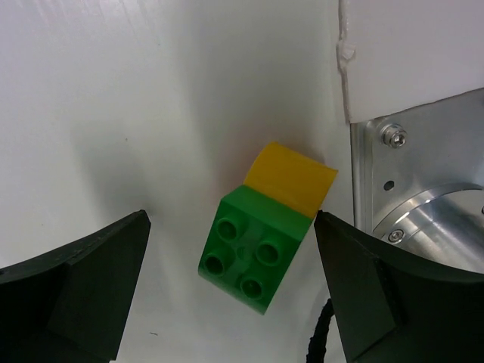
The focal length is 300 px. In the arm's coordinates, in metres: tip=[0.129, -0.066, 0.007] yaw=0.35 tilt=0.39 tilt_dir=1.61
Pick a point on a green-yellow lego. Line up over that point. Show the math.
Green-yellow lego: pixel (257, 242)
Spot straight below the gripper: (231, 218)
Error right in the picture ≈ 0.007 m
Error up in the picture ≈ 0.013 m, after correcting for the viewing angle (in raw pixels, the point is below the landing spot)
Picture right, in the arm's axes = (cos(yaw), sin(yaw)) = (cos(0.35), sin(0.35)) = (0.939, 0.343)
Picture up, in the arm's axes = (-sin(yaw), cos(yaw)) = (-0.343, 0.939)
Move = error right × picture right + error up × picture up = 0.007 × (0.939, 0.343) + 0.013 × (-0.343, 0.939) = (0.002, 0.015) m
Target = tip + move = (0.129, -0.066) + (0.002, 0.015) = (0.131, -0.051) m
Distance to move = √(0.002² + 0.015²) = 0.015 m
Already lined up (within 0.02 m)? 0.015 < 0.02, so yes
